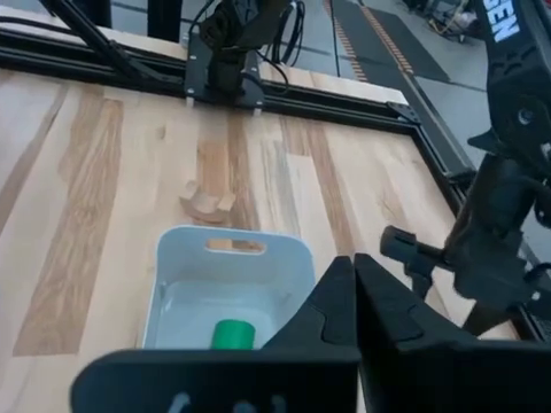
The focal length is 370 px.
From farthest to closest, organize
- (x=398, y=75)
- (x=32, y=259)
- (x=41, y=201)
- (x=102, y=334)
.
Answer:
(x=398, y=75), (x=41, y=201), (x=32, y=259), (x=102, y=334)

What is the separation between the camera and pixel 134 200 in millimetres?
446

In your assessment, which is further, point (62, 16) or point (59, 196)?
point (62, 16)

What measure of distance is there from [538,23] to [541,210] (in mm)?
156

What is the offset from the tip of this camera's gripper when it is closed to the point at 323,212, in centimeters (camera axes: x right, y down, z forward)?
(4.5, -1.0, 39.8)

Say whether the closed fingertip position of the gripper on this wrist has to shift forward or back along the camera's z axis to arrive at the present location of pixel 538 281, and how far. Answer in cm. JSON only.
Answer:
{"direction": "forward", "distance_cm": 18.0}

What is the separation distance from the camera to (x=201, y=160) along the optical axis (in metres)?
0.519

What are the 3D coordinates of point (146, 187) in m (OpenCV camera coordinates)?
(-0.154, -0.023, 0.463)

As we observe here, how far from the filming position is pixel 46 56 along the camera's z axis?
565 millimetres

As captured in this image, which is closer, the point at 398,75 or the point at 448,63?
the point at 398,75

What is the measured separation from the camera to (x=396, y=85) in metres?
2.918

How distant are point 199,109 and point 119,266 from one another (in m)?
0.301

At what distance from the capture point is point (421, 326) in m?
0.062

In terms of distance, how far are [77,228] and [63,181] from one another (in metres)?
0.072

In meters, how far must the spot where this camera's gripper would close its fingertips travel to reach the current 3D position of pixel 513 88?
0.274

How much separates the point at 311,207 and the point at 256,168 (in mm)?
99

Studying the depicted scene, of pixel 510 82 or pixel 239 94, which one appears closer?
pixel 510 82

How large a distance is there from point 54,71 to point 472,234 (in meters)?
0.588

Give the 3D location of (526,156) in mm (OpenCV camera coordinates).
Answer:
(213, -43, 294)

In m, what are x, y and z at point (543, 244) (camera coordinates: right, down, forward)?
(1.551, 0.222, 1.991)

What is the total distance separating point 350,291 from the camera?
0.265 feet

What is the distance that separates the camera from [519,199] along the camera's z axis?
0.998ft

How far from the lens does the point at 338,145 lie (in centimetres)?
62.5

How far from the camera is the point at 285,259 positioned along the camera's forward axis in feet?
1.203

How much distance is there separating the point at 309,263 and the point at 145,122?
1.117 feet

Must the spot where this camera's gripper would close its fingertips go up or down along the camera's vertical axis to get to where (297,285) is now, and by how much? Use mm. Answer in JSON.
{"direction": "down", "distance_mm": 58}

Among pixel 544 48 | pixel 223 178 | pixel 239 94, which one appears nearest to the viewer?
pixel 544 48
